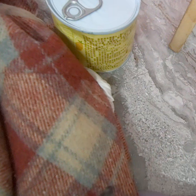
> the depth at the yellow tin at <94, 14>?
~15.0 centimeters
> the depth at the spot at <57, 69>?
~13.1 centimeters
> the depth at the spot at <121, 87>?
~19.3 centimeters
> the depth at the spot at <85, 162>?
~13.2 centimeters
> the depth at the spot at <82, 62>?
~18.5 centimeters
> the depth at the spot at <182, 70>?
~19.8 centimeters
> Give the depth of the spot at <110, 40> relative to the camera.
~15.1 centimeters
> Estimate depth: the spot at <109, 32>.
~14.2 centimeters
